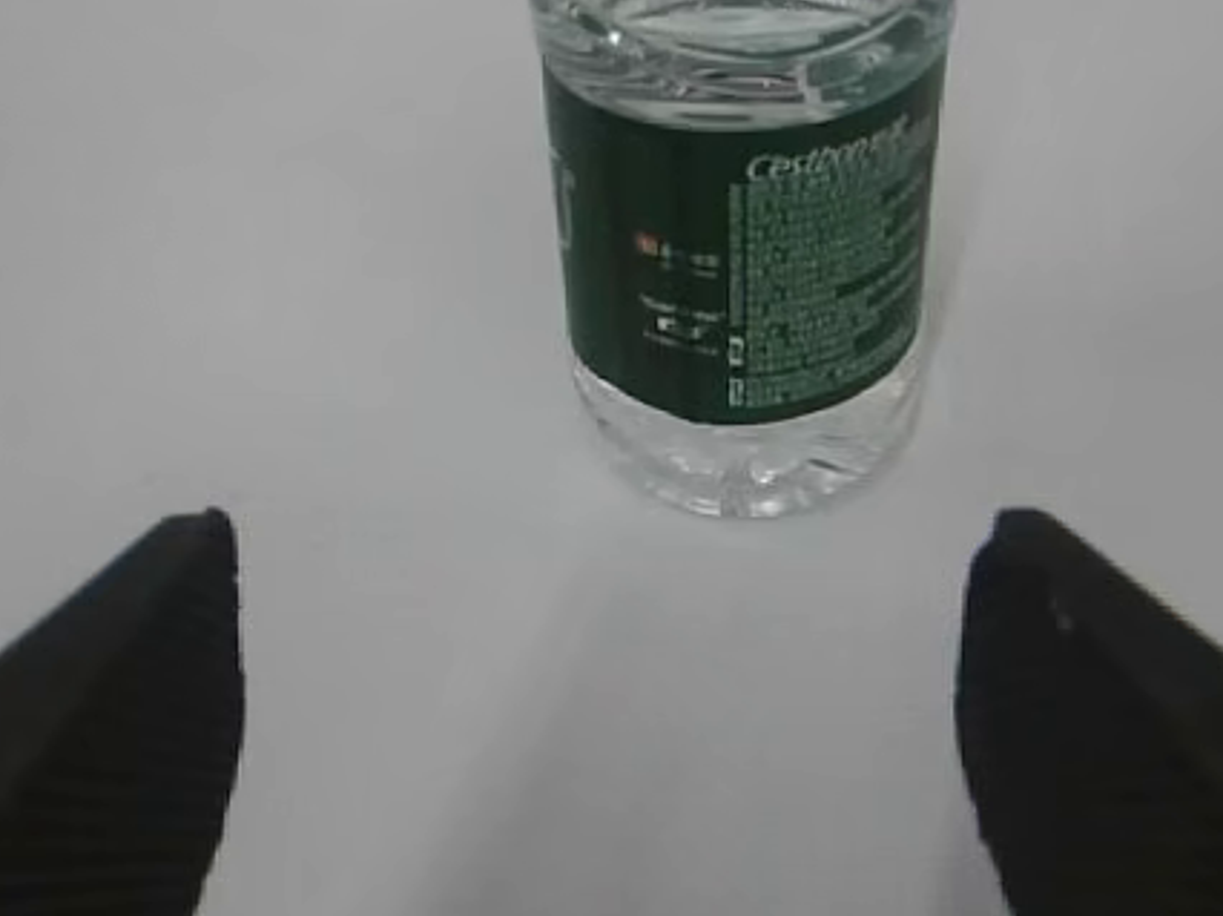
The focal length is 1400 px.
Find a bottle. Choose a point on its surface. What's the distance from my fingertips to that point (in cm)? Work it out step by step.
Where the fingertips would meet: pixel (590, 574), depth ≈ 12.1 cm
Bottle: pixel (765, 346), depth ≈ 21.1 cm
Forward = object depth - fingertip depth = 21.1 - 12.1 = 9.0 cm
Right of the fingertips ≈ 2.5 cm
Down from the fingertips ≈ -1.5 cm
Total distance = √(forward² + right² + down²) = √(9.0² + 2.5² + (-1.5)²) = 9.5 cm
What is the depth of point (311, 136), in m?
0.33
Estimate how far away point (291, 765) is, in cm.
20.7
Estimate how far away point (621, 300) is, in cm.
21.5
